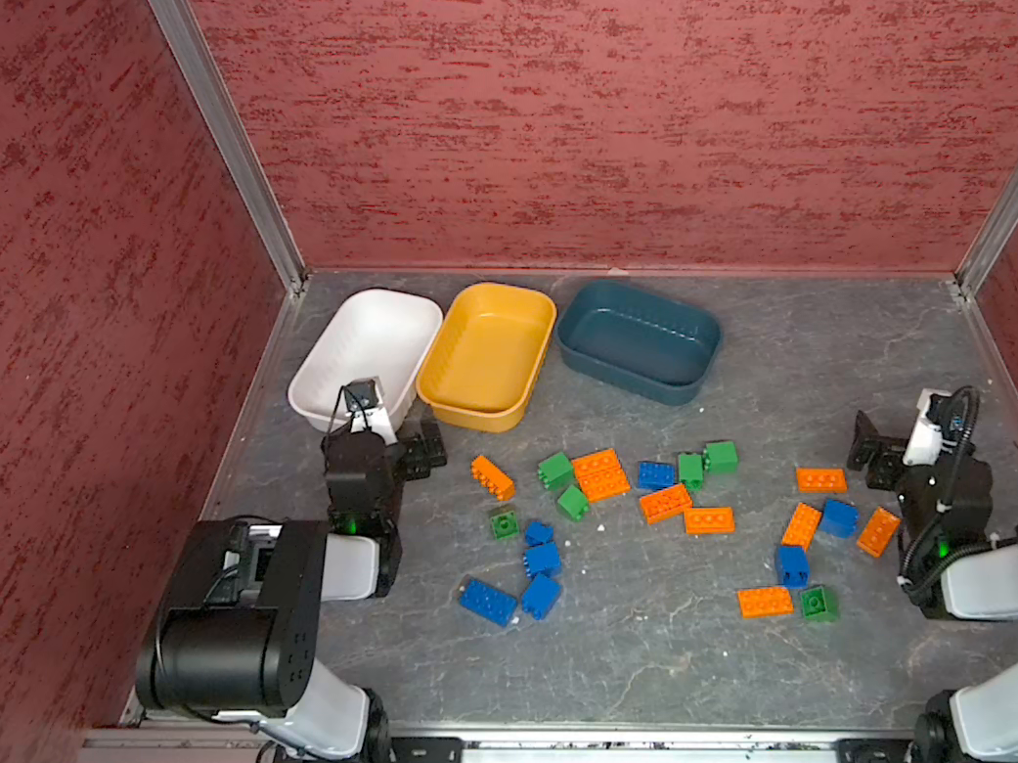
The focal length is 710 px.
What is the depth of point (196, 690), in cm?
44.9
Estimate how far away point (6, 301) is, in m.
0.672
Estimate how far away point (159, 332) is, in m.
0.908
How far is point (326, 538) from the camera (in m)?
0.530
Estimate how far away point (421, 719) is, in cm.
79.8
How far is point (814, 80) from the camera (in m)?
0.978
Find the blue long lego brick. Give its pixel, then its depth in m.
(481, 599), 0.868 m
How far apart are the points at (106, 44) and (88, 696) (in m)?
0.736
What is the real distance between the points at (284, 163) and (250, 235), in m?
0.138
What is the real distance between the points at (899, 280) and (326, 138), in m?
0.968
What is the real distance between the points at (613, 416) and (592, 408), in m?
0.035
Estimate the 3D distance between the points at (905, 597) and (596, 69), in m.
0.795
